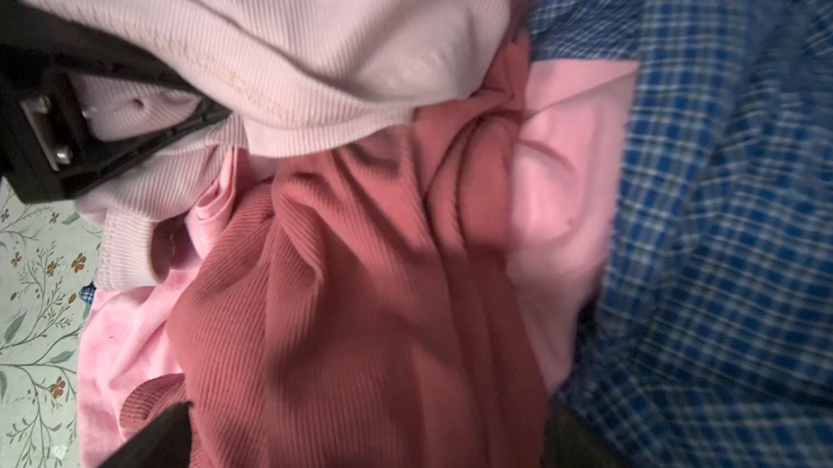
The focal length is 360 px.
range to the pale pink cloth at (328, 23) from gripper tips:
0.109 metres
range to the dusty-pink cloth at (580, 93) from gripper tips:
0.131 metres
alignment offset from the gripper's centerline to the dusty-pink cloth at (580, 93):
right: 0.081 metres; up: 0.065 metres
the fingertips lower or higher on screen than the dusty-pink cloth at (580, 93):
lower
